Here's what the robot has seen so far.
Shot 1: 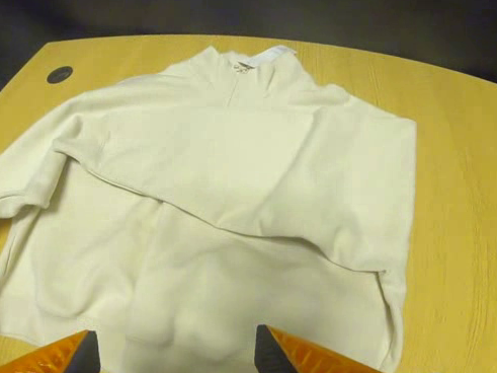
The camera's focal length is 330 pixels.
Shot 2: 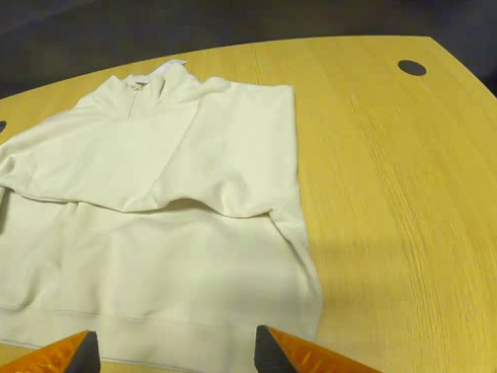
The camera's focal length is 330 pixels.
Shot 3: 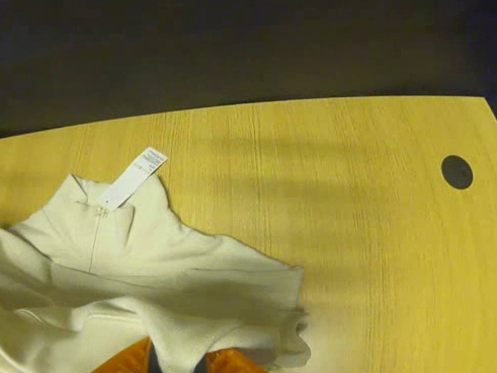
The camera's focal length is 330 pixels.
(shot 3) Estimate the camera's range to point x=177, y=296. 0.345 meters
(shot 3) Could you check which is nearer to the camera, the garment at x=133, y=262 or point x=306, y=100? The garment at x=133, y=262
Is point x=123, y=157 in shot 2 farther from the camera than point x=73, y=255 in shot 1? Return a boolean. True
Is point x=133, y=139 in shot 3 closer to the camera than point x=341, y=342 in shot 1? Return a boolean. False
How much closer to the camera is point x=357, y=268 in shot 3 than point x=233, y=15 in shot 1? 0.142 meters
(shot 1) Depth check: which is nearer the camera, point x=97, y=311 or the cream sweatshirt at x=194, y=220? Point x=97, y=311
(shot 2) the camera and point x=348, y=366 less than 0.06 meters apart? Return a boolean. False
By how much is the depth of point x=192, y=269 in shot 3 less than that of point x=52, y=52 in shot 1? 0.216 meters
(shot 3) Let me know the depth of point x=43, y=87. 0.376 meters
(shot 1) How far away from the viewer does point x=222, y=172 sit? 0.364 meters
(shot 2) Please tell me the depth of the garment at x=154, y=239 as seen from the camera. 0.319 meters
